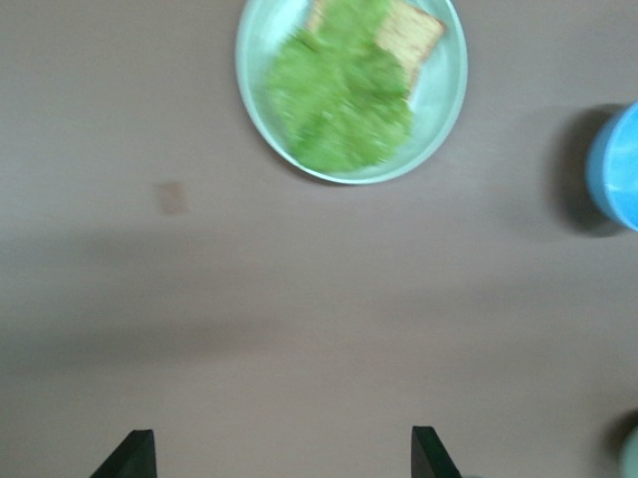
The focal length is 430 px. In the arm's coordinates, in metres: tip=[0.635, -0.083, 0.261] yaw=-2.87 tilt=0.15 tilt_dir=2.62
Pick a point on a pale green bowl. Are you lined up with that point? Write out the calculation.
Pale green bowl: pixel (268, 21)
Going straight down, the gripper lands at: (273, 283)
Gap right in the picture ≈ 0.004 m
Gap up in the picture ≈ 0.234 m
Picture right, in the arm's axes = (cos(yaw), sin(yaw)) = (cos(-2.87), sin(-2.87)) = (-0.963, -0.268)
Picture up, in the arm's axes = (-sin(yaw), cos(yaw)) = (0.268, -0.963)
Move = gap right × picture right + gap up × picture up = 0.004 × (-0.963, -0.268) + 0.234 × (0.268, -0.963) = (0.059, -0.226) m
New position = tip + move = (0.635, -0.083) + (0.059, -0.226) = (0.694, -0.309) m
Distance to move = √(0.059² + (-0.226)²) = 0.234 m
Lined up (within 0.02 m)? 0.234 ≥ 0.02, so no
